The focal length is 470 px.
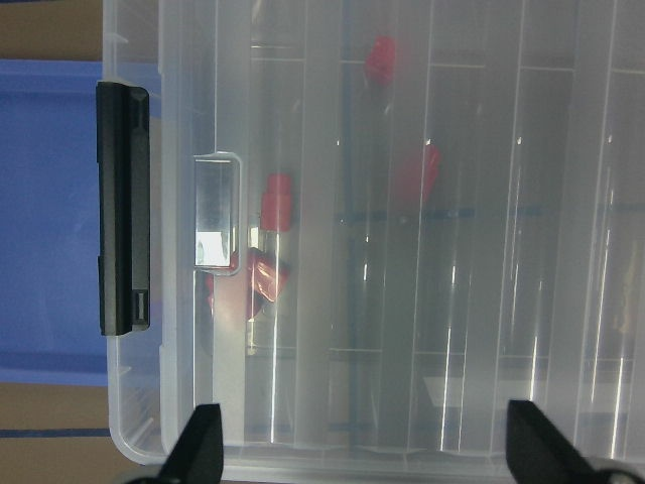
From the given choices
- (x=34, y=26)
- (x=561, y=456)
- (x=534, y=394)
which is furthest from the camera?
(x=34, y=26)

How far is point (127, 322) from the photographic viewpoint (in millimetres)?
324

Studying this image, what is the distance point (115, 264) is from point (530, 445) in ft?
0.92

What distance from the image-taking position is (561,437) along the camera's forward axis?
118 mm

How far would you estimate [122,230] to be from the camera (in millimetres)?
321

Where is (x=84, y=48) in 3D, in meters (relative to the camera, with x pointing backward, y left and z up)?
(-0.474, 0.245, 0.199)

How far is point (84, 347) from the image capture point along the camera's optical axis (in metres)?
0.51

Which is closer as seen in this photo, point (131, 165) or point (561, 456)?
point (561, 456)

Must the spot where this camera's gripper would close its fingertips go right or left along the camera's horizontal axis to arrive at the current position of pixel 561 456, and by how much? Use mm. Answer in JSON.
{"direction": "right", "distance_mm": 47}

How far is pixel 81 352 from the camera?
51.4 cm

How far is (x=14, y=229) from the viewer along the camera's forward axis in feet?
1.64

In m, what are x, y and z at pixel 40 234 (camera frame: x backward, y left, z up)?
(-0.500, 0.305, 0.010)

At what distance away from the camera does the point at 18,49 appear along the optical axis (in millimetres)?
475

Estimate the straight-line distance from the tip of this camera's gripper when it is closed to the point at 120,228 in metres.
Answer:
0.23

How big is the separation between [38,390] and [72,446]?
0.241 ft

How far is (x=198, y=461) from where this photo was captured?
12.0 cm

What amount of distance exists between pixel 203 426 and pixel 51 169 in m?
0.46

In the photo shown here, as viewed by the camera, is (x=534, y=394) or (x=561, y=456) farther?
(x=534, y=394)

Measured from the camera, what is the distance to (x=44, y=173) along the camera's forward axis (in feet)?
1.62

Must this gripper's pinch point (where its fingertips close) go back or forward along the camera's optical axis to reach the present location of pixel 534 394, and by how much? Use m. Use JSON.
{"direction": "forward", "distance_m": 0.130}

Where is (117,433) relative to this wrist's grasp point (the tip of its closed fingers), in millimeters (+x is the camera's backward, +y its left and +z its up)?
(-169, 159, -76)

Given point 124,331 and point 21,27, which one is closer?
point 124,331

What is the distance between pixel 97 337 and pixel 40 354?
66 mm

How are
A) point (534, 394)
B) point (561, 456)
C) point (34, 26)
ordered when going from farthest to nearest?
point (34, 26) → point (534, 394) → point (561, 456)

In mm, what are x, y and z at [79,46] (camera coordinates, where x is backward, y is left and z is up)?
(-474, 250, 201)

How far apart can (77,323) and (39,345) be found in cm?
5.0

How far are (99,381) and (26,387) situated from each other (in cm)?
9.5
